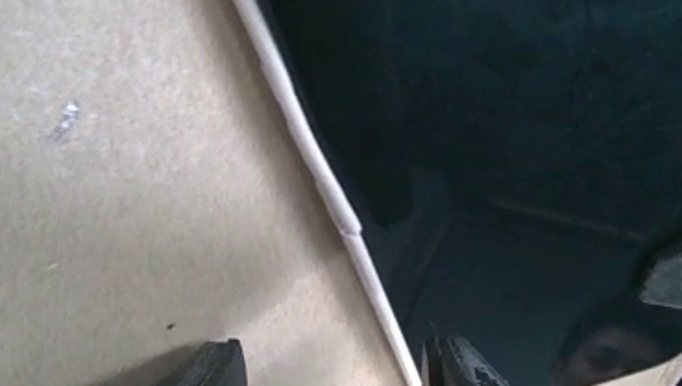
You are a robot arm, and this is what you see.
Does the screen at <507, 47> appear closer to the camera than point <583, 228> in this picture?
yes

Does point <339, 250> appear closer to the camera than point <128, 126> in this picture?
no

Does point <564, 104> appear closer to the camera than point <305, 340> in this picture?
yes

Does point <250, 318> appear closer to the camera than point <91, 322> in this picture?
no

Tell me how far it is between the screen at <507, 47> and point <250, 318>. Report lengths in m.
0.071m

Estimate, in the real 3D scene, the distance from point <339, 250> to point <564, 104>. Report lengths in m.
0.056m

